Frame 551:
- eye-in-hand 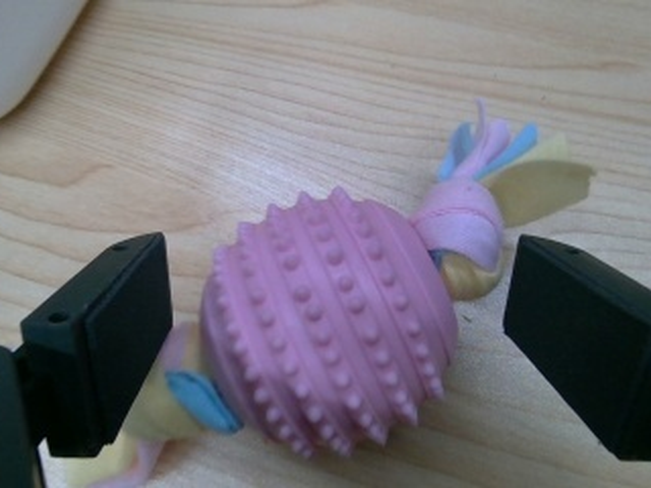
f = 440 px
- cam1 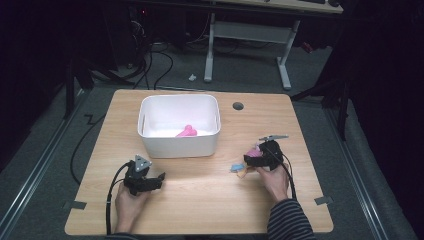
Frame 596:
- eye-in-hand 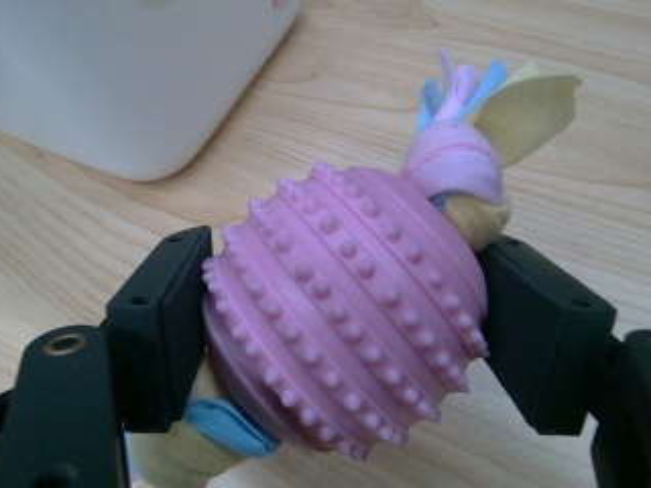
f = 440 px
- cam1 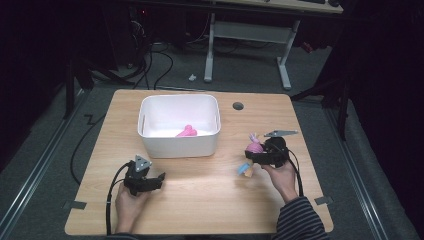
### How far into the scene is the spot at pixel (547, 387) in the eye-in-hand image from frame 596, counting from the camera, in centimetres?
The image puts the spot at pixel (547, 387) in the eye-in-hand image from frame 596 at a depth of 7.4 cm.

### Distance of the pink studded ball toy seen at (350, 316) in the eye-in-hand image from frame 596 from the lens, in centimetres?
From the look of it, the pink studded ball toy seen at (350, 316) in the eye-in-hand image from frame 596 is 6.9 cm from the camera.

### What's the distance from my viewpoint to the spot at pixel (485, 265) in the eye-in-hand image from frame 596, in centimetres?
The spot at pixel (485, 265) in the eye-in-hand image from frame 596 lies at roughly 9.0 cm from the camera.

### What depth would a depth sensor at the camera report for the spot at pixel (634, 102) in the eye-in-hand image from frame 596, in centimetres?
From the look of it, the spot at pixel (634, 102) in the eye-in-hand image from frame 596 is 21.7 cm from the camera.

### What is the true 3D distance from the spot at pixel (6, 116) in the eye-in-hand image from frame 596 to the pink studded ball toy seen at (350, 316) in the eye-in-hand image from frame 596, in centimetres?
Between the spot at pixel (6, 116) in the eye-in-hand image from frame 596 and the pink studded ball toy seen at (350, 316) in the eye-in-hand image from frame 596, the distance is 23.4 cm.

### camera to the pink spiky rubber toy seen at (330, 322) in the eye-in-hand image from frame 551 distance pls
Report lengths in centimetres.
The image puts the pink spiky rubber toy seen at (330, 322) in the eye-in-hand image from frame 551 at a depth of 8.0 cm.

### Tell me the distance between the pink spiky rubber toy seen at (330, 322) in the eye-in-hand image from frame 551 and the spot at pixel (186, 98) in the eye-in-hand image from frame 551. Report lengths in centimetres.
The distance of the pink spiky rubber toy seen at (330, 322) in the eye-in-hand image from frame 551 from the spot at pixel (186, 98) in the eye-in-hand image from frame 551 is about 12.0 cm.

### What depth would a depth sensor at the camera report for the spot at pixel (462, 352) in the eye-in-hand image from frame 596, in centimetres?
In camera coordinates, the spot at pixel (462, 352) in the eye-in-hand image from frame 596 has a depth of 7.6 cm.

